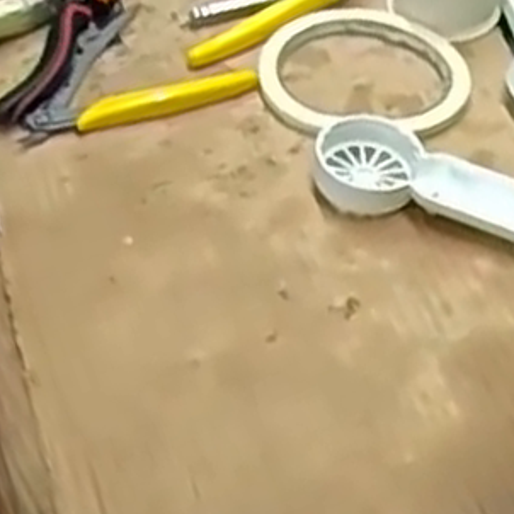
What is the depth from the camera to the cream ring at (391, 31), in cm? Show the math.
Opposite edges: (255, 72), (471, 75)
True span across the line of sight ≈ 10.6 cm
Apparent span = sqrt((471 - 255)^2 + (75 - 72)^2) = 216 px
Focal length ≈ 1220 px
Depth = focal length * true span / apparent span = 1220 * 10.6 / 216 = 59.9 cm
